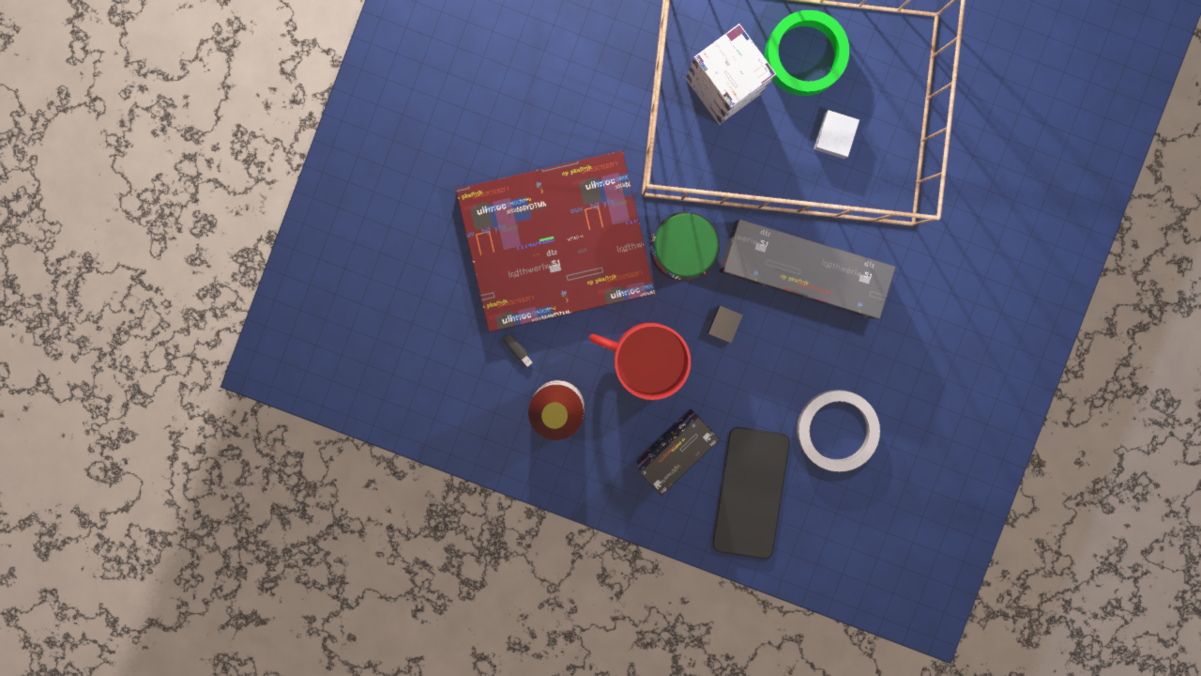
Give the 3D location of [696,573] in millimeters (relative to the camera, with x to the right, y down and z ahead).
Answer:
(156, 382, 2827)

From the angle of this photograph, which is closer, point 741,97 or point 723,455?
point 741,97

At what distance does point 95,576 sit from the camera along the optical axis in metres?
2.826

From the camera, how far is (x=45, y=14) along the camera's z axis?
2806mm

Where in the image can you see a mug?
(649, 360)

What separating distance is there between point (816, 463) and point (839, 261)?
0.259 metres

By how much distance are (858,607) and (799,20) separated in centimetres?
74.5

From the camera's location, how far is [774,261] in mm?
2132

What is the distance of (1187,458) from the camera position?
282.3cm

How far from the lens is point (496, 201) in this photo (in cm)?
218.7

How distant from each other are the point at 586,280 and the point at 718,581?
818 millimetres

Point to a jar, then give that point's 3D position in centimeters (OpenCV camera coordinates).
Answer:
[684,246], at (10.1, -11.0, 209.4)

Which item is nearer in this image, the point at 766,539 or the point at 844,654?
the point at 766,539

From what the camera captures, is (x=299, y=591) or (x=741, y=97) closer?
(x=741, y=97)

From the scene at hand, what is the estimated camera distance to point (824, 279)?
6.997 ft

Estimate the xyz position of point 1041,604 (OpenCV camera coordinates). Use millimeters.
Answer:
(716, 432, 2828)

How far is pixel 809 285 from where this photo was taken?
2133 mm

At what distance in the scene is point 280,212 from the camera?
9.231 ft

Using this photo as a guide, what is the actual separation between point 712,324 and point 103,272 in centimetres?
113.8
